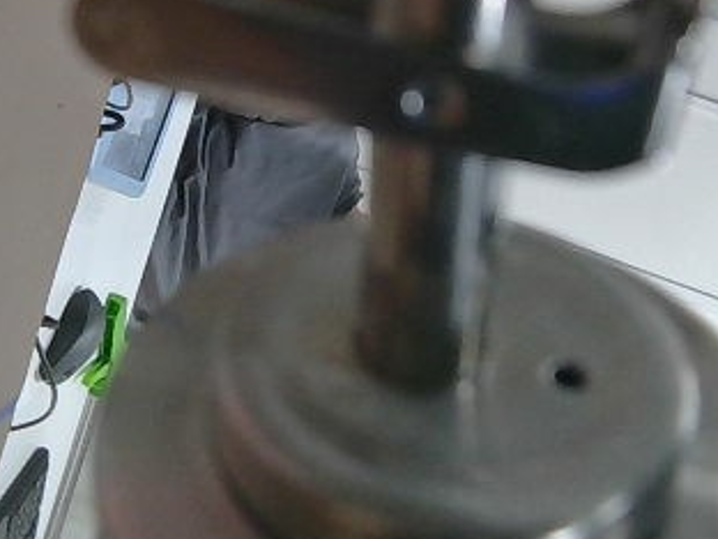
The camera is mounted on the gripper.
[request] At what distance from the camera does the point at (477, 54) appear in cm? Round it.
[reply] Approximately 12 centimetres.
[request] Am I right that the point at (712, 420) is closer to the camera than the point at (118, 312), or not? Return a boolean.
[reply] true
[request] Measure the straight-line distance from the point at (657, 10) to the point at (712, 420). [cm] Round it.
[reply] Looks like 5 centimetres.
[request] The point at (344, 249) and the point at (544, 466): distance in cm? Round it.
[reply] My estimate is 4 centimetres.
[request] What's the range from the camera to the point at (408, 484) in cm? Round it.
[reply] Its depth is about 12 centimetres.
